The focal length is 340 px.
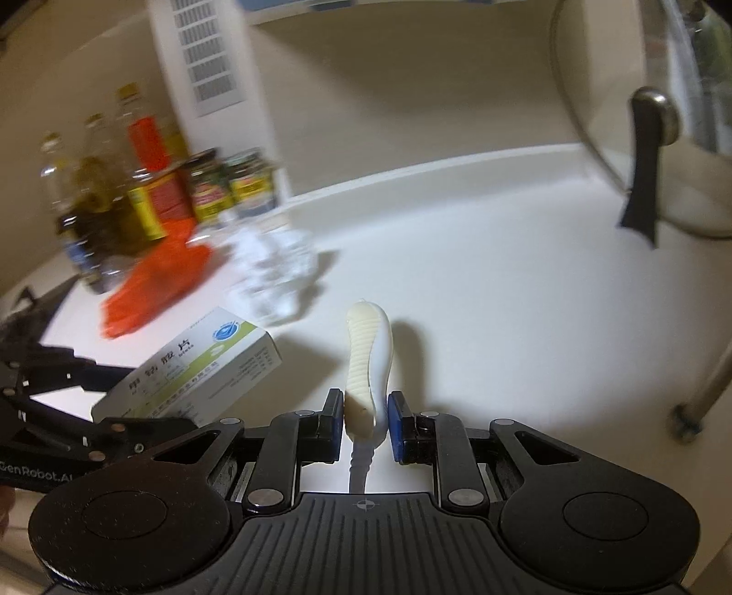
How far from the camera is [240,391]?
18.7 centimetres

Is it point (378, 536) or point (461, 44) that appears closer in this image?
point (378, 536)

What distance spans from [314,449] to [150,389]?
0.137 metres

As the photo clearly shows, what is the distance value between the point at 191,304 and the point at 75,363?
0.189 metres

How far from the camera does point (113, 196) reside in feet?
1.438

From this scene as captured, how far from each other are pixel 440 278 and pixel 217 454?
10.02 inches

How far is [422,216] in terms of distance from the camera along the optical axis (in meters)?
0.390

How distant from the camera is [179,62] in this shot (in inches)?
15.21

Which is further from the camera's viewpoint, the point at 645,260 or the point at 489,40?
the point at 489,40

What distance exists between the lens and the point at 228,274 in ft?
1.244

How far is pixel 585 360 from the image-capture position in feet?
0.640

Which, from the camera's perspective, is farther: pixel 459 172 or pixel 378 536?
pixel 459 172

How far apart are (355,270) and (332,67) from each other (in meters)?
0.219

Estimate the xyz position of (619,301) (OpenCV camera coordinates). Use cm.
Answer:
(21.7, -0.6, 22.6)

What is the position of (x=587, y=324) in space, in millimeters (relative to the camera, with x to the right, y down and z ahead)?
(172, 11, 218)

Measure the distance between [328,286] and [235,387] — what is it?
15.2cm

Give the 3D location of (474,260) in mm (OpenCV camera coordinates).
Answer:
(106, -46, 306)

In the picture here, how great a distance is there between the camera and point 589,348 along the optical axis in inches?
7.93

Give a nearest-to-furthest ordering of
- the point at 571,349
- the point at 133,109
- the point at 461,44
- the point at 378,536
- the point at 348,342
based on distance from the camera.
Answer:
the point at 378,536 → the point at 571,349 → the point at 348,342 → the point at 461,44 → the point at 133,109

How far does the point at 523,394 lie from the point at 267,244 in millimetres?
254

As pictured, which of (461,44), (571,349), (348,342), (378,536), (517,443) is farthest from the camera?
(461,44)

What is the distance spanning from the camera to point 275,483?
6.0 cm

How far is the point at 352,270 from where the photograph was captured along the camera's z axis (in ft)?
1.076
